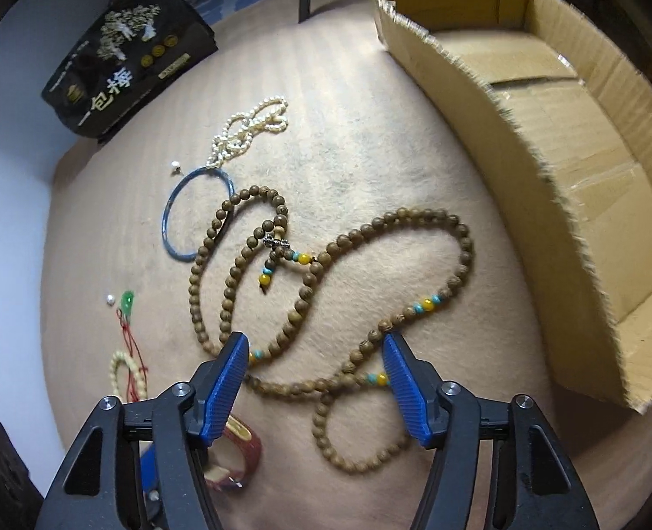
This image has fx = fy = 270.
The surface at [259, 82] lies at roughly 0.187 metres from the camera.
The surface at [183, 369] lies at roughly 0.154 metres from the camera.
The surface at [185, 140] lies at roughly 0.198 metres from the camera.
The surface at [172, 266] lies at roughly 0.172 metres from the camera.
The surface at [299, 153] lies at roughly 0.158 metres from the camera.
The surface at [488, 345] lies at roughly 0.107 metres from the camera.
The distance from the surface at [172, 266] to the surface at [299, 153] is 0.120 metres.
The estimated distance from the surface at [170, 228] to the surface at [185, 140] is 0.086 metres.
